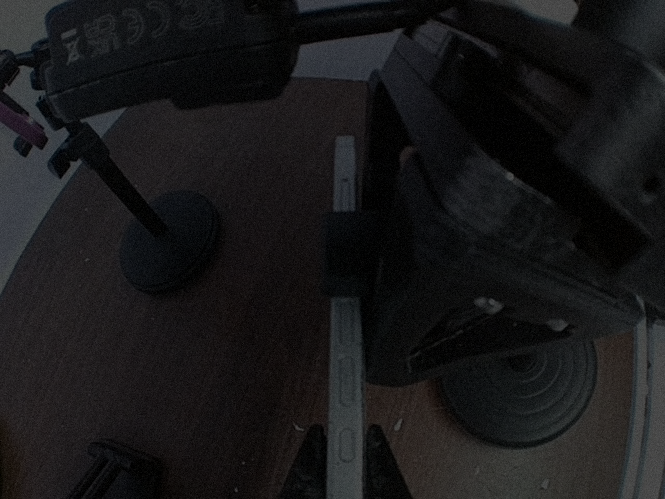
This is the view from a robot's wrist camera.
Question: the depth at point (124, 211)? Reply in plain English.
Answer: From where the picture was taken, point (124, 211) is about 0.348 m away.

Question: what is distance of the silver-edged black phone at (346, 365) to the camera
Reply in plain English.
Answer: The distance between the camera and the silver-edged black phone at (346, 365) comes out to 0.074 m.

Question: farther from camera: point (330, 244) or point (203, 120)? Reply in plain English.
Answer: In terms of distance to the camera, between point (330, 244) and point (203, 120) the larger belongs to point (203, 120).

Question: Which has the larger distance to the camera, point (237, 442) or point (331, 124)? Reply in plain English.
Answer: Of point (237, 442) and point (331, 124), the one farther from the camera is point (331, 124).

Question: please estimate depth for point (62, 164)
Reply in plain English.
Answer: From the lens, point (62, 164) is about 0.182 m away.

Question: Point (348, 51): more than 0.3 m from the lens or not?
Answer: yep

